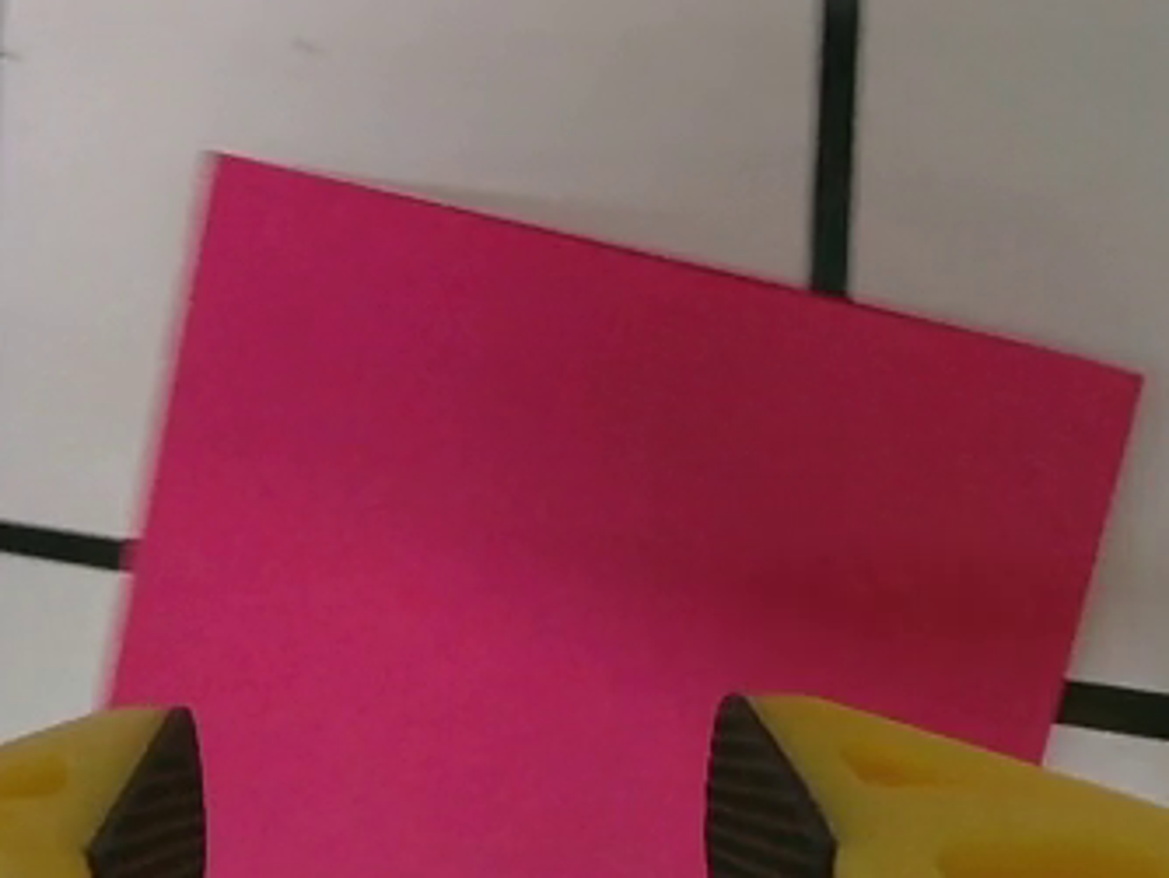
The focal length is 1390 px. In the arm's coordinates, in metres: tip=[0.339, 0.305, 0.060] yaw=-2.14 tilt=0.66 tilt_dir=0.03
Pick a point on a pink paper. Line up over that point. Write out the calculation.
Pink paper: pixel (509, 491)
Spot straight below the gripper: (640, 642)
Error right in the picture ≈ -0.013 m
Error up in the picture ≈ 0.014 m
Picture right, in the arm's axes = (cos(yaw), sin(yaw)) = (cos(-2.14), sin(-2.14)) = (-0.539, -0.842)
Picture up, in the arm's axes = (-sin(yaw), cos(yaw)) = (0.842, -0.539)
Move = error right × picture right + error up × picture up = -0.013 × (-0.539, -0.842) + 0.014 × (0.842, -0.539) = (0.019, 0.003) m
New position = tip + move = (0.339, 0.305) + (0.019, 0.003) = (0.358, 0.308) m
Distance to move = √(0.019² + 0.003²) = 0.019 m
Lined up to begin with (within 0.02 m)? 0.019 < 0.02, so yes
